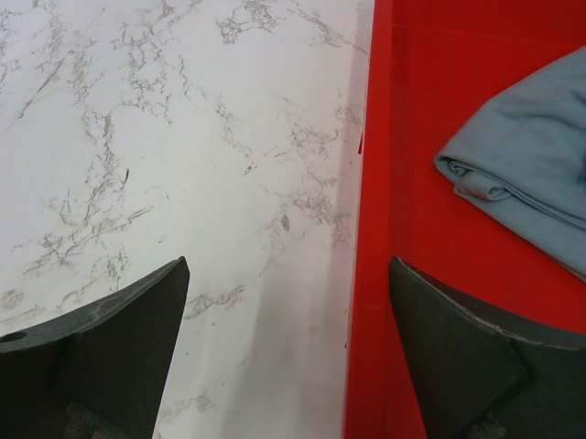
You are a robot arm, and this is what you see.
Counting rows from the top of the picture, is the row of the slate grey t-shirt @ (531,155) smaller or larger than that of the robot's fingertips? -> smaller
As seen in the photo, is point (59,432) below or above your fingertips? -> below
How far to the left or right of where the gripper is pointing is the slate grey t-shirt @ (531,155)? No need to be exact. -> 173mm right
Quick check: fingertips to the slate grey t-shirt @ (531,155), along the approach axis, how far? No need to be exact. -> 116mm
